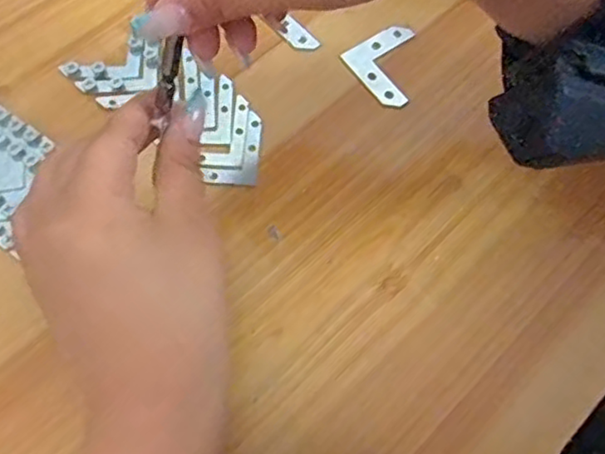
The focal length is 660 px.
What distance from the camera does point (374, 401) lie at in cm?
29.1

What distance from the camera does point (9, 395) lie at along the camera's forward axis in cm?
29.5

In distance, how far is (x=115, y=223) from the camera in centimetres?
23.1

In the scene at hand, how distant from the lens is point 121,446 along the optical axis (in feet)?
0.764

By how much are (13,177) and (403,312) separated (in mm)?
197

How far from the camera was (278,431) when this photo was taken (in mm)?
282

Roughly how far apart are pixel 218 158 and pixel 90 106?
7.4 centimetres

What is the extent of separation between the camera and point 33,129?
1.103 ft

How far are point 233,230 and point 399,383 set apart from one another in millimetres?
101

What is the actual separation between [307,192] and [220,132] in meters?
0.055

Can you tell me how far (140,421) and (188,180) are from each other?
0.285 feet

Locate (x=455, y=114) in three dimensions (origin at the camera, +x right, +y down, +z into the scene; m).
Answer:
(0.081, -0.061, 0.343)

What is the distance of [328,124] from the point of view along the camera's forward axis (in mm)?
342

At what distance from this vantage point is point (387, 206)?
329 millimetres

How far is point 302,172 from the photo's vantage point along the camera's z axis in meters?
0.334

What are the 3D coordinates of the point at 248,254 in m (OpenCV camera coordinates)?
(-0.025, 0.011, 0.315)

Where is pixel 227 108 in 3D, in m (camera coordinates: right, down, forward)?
(-0.039, -0.063, 0.343)
